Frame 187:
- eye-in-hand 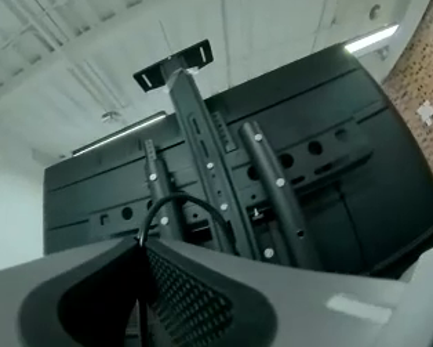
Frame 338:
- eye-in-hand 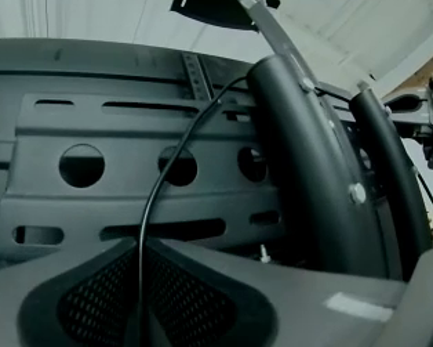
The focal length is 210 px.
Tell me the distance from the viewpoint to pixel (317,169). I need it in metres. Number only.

0.15

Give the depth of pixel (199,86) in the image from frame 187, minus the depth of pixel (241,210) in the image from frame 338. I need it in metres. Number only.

2.19

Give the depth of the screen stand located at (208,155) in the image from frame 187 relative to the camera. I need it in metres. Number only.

0.46

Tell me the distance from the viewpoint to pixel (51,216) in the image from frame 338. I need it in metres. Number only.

0.09

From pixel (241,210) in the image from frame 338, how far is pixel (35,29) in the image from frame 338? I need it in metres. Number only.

1.87

